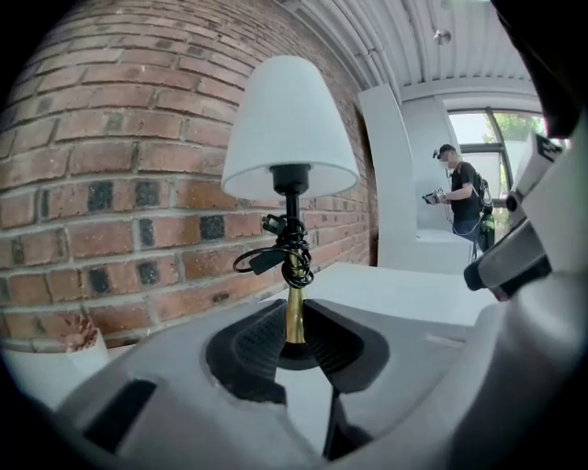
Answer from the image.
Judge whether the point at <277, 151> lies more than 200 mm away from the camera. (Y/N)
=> N.
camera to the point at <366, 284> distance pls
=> 33.8 cm or so.
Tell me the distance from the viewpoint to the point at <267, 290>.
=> The camera is 30.6 cm from the point at <267, 290>.
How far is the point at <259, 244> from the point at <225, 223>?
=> Roughly 8.4 cm.
